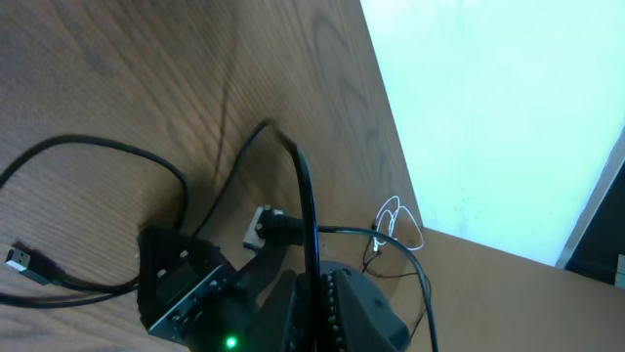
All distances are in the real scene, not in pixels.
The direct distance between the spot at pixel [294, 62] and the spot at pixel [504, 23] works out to 27.5 cm.
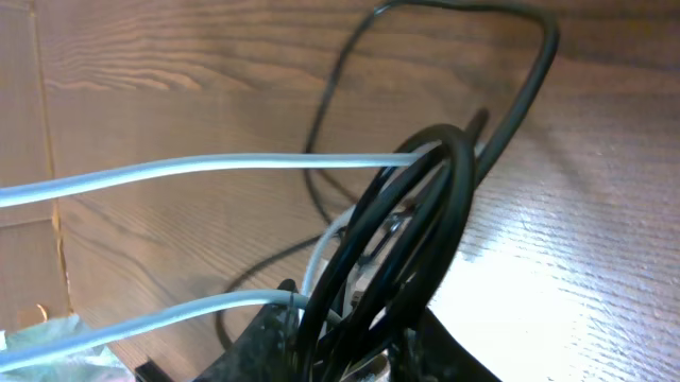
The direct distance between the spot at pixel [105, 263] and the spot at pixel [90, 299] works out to 13.7 cm.
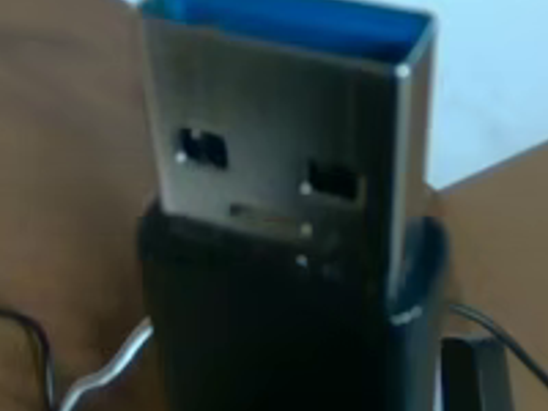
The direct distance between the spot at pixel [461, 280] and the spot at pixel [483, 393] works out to 76.1 cm.
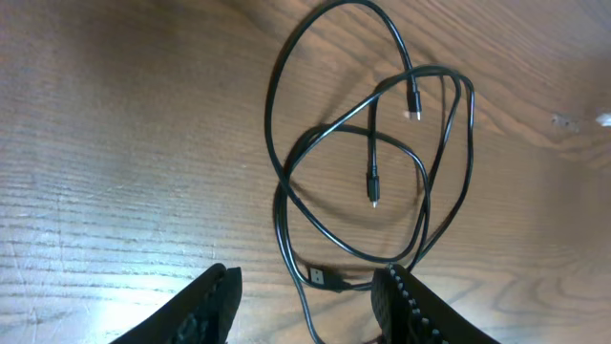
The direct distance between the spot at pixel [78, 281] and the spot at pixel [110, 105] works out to 10.3 cm.
